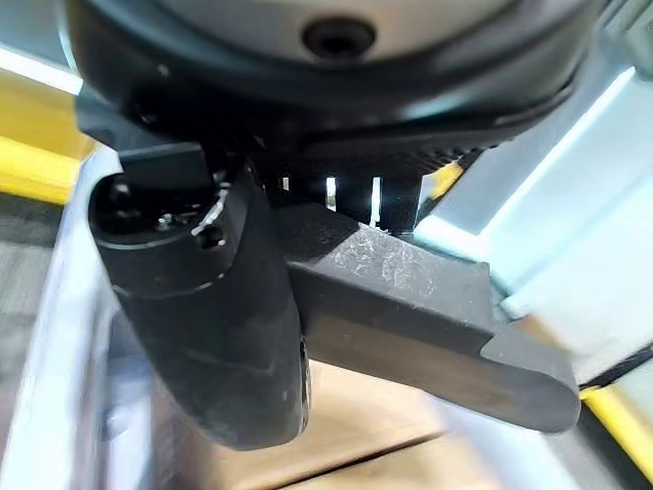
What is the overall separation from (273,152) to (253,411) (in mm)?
75

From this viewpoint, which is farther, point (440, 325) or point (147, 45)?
point (440, 325)

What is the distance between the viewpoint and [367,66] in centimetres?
4.9

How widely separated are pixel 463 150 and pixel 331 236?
0.145ft

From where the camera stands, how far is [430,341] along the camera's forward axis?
0.344 ft

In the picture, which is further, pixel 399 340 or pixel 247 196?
pixel 399 340

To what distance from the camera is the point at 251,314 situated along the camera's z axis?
6.8cm

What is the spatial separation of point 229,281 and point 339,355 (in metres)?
0.055

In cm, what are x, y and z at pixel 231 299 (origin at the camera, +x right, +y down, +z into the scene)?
(-2.0, 1.1, 6.4)

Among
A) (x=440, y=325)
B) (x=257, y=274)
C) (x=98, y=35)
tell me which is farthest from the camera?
(x=440, y=325)

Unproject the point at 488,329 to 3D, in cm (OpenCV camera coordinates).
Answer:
(5.5, 2.9, 10.6)

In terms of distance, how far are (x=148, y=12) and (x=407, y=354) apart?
0.109m

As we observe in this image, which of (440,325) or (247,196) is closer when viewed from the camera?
(247,196)

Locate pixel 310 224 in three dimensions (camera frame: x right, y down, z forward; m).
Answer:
(-0.005, -0.006, 0.092)

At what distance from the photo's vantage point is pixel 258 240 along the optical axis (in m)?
0.067

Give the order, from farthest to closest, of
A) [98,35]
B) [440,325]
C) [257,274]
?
[440,325] → [257,274] → [98,35]

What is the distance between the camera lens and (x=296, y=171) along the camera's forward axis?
0.231 feet

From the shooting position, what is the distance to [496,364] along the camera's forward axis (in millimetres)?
117

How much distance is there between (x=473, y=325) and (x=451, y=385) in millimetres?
36

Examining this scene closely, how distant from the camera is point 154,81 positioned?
0.050m

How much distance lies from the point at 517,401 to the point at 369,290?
0.330ft

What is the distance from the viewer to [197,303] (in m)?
0.062

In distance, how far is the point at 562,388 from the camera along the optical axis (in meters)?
0.129
